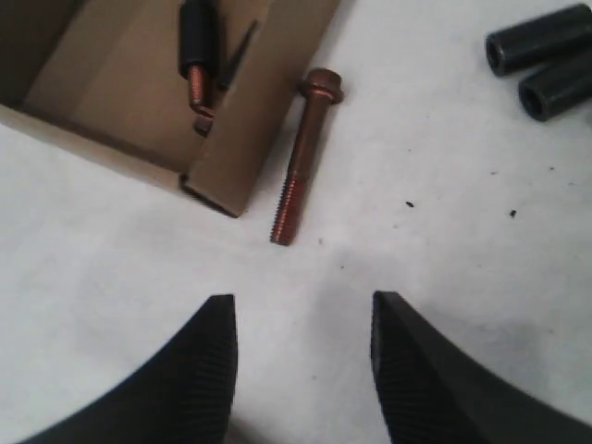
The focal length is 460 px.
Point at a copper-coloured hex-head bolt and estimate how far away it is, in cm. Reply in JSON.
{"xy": [321, 92], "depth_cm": 18.3}
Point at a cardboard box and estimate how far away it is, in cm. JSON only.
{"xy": [91, 68], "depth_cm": 22.8}
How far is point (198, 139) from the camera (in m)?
0.20
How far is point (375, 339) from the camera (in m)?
0.11
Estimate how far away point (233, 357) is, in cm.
11.2
